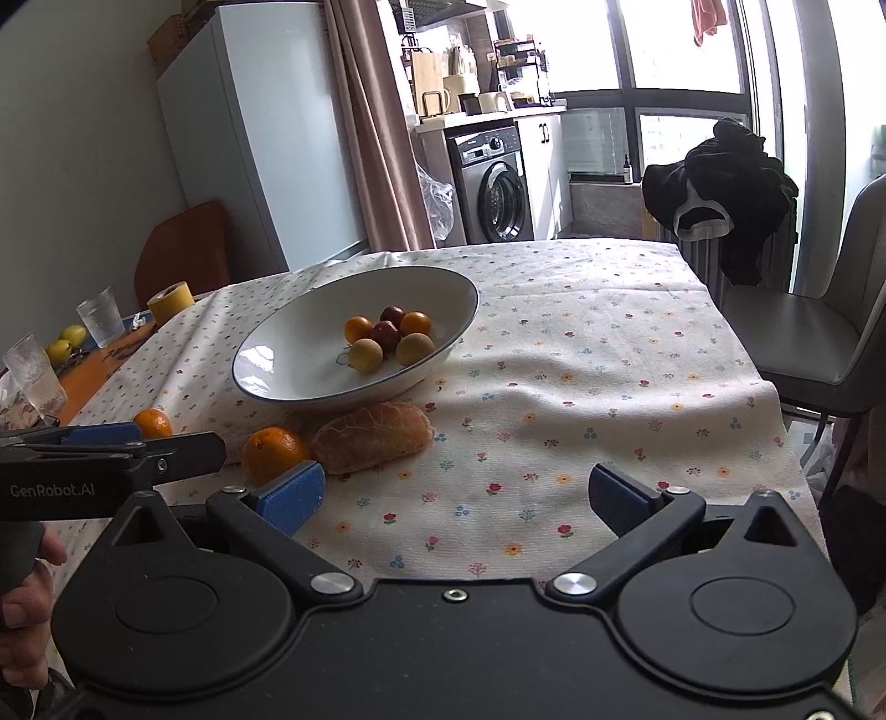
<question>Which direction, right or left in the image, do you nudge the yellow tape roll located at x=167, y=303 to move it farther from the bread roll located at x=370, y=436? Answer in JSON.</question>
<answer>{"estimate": "left"}</answer>
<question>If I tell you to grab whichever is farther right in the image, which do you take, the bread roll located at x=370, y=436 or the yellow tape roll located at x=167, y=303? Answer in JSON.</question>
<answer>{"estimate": "the bread roll"}</answer>
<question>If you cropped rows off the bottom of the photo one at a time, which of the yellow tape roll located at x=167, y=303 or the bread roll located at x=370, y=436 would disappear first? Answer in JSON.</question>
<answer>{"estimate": "the bread roll"}</answer>
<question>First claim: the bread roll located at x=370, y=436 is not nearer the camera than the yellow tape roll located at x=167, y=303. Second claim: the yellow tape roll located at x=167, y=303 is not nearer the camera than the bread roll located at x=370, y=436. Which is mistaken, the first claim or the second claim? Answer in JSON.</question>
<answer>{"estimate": "the first claim"}</answer>
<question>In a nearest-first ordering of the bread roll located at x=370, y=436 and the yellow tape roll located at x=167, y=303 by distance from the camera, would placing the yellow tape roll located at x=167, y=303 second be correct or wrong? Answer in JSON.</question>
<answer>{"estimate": "correct"}</answer>
